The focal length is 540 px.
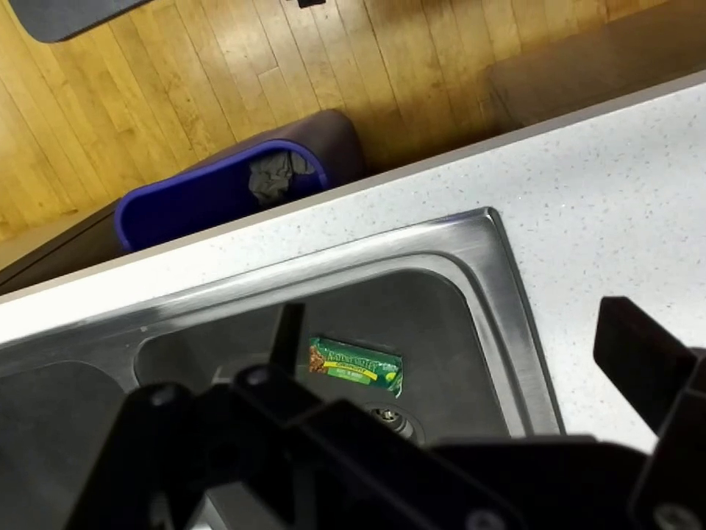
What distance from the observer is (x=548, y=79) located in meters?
0.812

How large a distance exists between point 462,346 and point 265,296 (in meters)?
0.261

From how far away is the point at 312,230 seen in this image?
46.2cm

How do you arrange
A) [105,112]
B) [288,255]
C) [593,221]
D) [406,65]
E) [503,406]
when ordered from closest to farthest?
[593,221] < [288,255] < [503,406] < [406,65] < [105,112]

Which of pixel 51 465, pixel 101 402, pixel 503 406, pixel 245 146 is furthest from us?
pixel 245 146

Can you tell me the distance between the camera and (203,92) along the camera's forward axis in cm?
130.4

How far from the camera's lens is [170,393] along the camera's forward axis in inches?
4.28

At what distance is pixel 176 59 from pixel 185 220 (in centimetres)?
51.4

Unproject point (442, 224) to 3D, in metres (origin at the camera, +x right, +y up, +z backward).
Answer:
(0.073, 0.033, -0.439)

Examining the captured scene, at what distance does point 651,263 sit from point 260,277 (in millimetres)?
327

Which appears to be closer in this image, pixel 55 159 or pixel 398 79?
pixel 398 79

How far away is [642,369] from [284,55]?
1.237 m

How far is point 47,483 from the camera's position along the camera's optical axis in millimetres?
848

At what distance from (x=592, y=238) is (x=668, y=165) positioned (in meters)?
0.074

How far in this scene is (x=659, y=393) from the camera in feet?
0.420

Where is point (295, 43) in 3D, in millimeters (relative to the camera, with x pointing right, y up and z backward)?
(-132, 506, -1222)

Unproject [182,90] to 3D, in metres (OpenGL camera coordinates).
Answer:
(-0.419, 0.429, -1.310)

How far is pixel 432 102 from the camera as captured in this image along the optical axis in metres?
1.228

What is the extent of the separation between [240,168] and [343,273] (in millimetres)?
708

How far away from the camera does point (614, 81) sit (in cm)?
67.9

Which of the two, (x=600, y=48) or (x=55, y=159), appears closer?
(x=600, y=48)

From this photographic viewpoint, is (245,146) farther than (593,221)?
Yes

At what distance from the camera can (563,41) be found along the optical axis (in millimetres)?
1087
